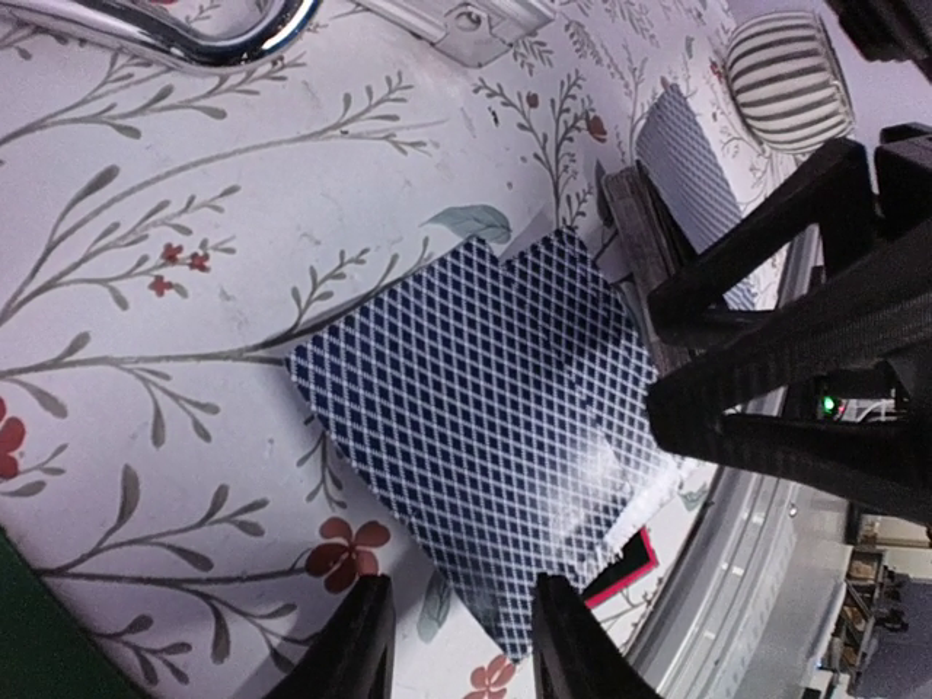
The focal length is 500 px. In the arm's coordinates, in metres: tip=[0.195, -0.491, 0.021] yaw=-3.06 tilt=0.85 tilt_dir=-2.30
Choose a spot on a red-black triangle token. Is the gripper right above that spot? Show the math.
Red-black triangle token: at (619, 568)
Spot straight below the gripper: (451, 588)
Error right in the image ≈ 0.065 m
Error up in the image ≈ -0.013 m, after correcting for the viewing angle (in raw pixels, the point is above the landing spot)
Image right, in the arm's axes = (cos(yaw), sin(yaw)) = (cos(-3.06), sin(-3.06)) = (-0.997, -0.082)
Image up, in the arm's axes = (-sin(yaw), cos(yaw)) = (0.082, -0.997)
Move = error right * image right + error up * image up = 0.065 * (-0.997, -0.082) + (-0.013) * (0.082, -0.997) = (-0.066, 0.008) m
Goal = tip + move = (0.195, -0.491) + (-0.066, 0.008) = (0.129, -0.483) m
Distance to move = sqrt((-0.066)^2 + 0.008^2) = 0.066 m
Lined up (within 0.02 m)? 0.066 >= 0.02, so no
